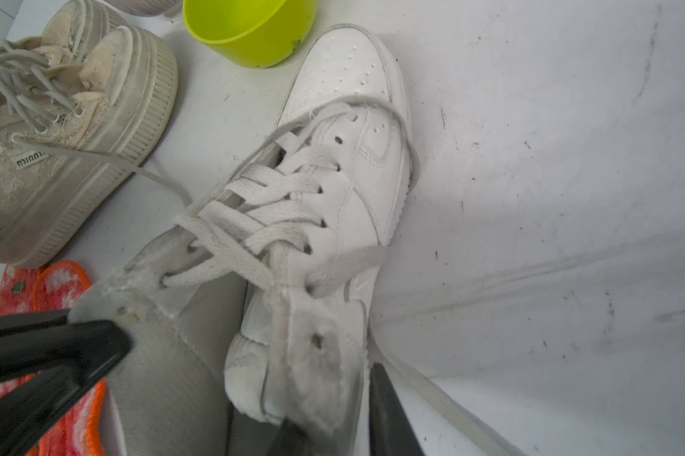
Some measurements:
The Euclidean distance from the gripper fingertips to the shoe at x=290, y=228 is 5 cm.
In the left-right direction, the beige sneaker at x=72, y=123 is displaced from the claw by 23 cm left.
In the pointing direction, the distance still to close between the jaws and the beige sneaker at x=72, y=123 is 18 cm.
